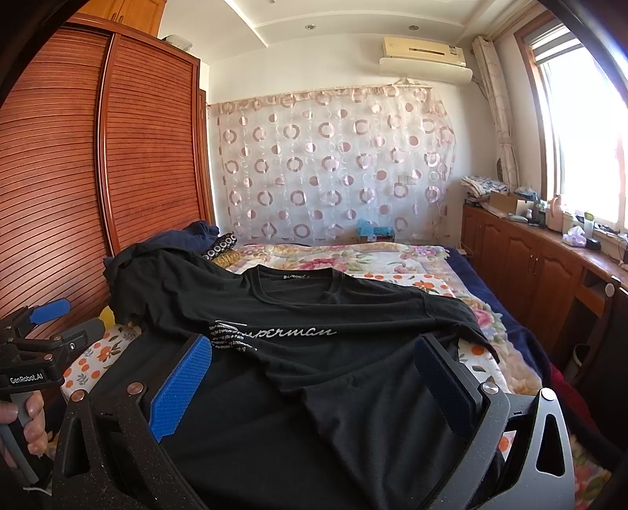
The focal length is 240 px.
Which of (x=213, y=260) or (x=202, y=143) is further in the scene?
(x=202, y=143)

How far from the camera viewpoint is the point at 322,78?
1.675 m

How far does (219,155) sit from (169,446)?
2398mm

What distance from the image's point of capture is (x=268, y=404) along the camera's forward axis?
22.9 centimetres

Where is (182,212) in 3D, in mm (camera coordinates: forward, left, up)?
(1157, 715, 300)

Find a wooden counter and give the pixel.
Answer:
[550, 255]

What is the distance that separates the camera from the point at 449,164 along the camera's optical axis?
1.741 meters

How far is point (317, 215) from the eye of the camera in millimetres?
2152

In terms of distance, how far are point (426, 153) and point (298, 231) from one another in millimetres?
1364

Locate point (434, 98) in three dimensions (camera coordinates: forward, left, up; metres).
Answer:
(1.547, -1.038, 1.469)

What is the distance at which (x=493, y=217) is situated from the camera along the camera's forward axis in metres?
1.381

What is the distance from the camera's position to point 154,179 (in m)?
0.914

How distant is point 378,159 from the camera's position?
1878 millimetres

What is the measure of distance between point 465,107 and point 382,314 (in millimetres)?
2282

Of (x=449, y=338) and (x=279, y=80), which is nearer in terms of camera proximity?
(x=449, y=338)

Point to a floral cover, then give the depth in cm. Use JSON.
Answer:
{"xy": [353, 258], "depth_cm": 132.5}

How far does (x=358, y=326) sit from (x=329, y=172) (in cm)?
188.7

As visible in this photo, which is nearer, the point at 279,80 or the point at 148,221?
the point at 148,221

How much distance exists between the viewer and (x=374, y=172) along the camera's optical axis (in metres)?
1.931
